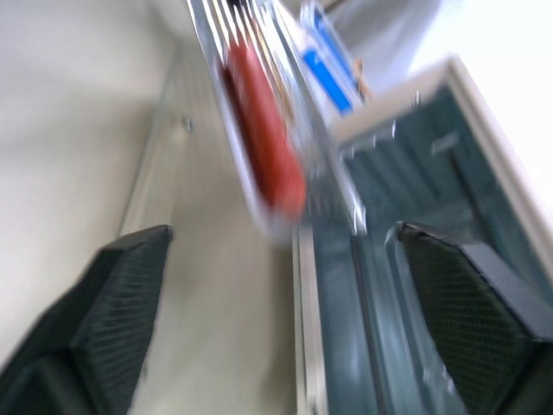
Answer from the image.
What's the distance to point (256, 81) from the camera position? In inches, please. 6.0 inches.
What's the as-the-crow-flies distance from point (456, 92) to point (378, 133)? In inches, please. 3.0 inches.
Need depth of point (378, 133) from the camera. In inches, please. 12.2 inches.
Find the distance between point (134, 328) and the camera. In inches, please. 2.9 inches.
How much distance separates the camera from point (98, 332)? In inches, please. 2.4 inches.
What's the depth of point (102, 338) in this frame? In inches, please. 2.4 inches.
